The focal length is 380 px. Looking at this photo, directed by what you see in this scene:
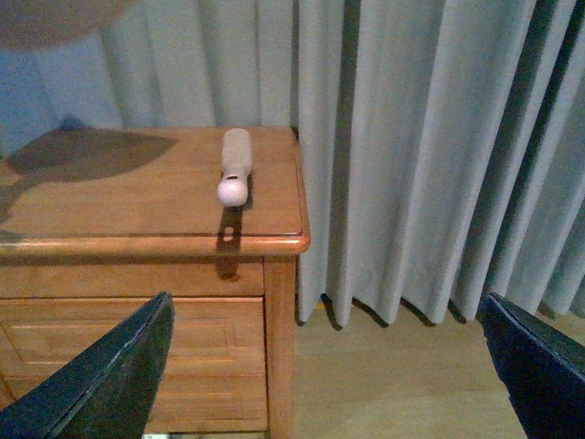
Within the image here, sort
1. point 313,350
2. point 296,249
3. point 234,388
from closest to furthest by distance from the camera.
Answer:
1. point 296,249
2. point 234,388
3. point 313,350

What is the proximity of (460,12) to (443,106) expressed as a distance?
0.520 feet

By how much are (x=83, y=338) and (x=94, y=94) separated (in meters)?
0.447

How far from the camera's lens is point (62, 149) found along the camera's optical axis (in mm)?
677

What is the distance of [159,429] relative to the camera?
626 mm

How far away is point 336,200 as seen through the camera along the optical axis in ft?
2.679

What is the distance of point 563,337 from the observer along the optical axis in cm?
8.0

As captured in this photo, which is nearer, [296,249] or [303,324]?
[296,249]

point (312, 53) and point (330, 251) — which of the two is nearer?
point (312, 53)

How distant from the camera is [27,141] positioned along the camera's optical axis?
2.434 feet

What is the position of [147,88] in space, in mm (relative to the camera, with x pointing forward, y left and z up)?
(708, 271, 245)

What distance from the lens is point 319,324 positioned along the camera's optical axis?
976mm

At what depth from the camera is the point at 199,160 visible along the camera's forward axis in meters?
0.623

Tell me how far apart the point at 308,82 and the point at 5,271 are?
528 mm

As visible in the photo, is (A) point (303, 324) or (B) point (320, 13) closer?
(B) point (320, 13)

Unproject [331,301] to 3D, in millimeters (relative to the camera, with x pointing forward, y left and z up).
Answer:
(954, -99, -206)

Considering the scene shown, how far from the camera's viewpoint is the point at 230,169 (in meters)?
0.415

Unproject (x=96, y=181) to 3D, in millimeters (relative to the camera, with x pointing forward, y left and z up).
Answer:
(551, 285, 55)

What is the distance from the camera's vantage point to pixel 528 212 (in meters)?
0.793

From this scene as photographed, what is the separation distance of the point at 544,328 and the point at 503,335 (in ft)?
0.034

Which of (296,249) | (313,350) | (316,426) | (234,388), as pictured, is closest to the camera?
(296,249)

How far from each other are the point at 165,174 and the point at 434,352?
739mm

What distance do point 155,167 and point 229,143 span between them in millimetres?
159
